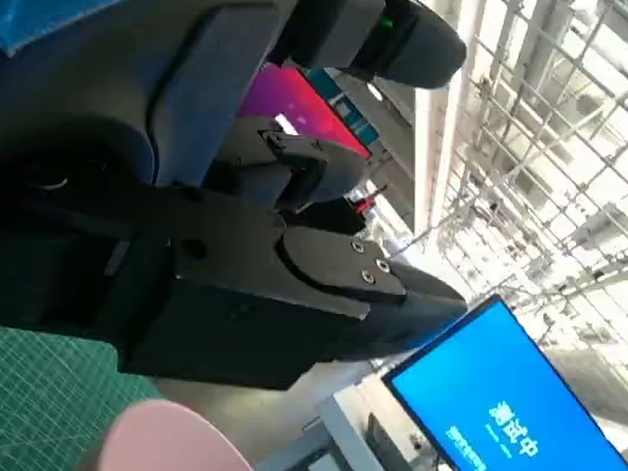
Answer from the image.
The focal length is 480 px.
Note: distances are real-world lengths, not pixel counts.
Operator: what is distance between the point at (591, 417) and the point at (423, 403)
Robot: 387mm.
Operator: what's the real distance the point at (32, 390) to the point at (481, 408)
Robot: 1043mm.
Operator: Say whether the point at (104, 368) sits closer to the lens than the point at (481, 408) does.
Robot: Yes.
Operator: The point at (32, 390) vs the point at (423, 403), which is nearer the lens?
Robot: The point at (32, 390).
Operator: what is distance of the point at (591, 417) to the camera
Robot: 1133mm.
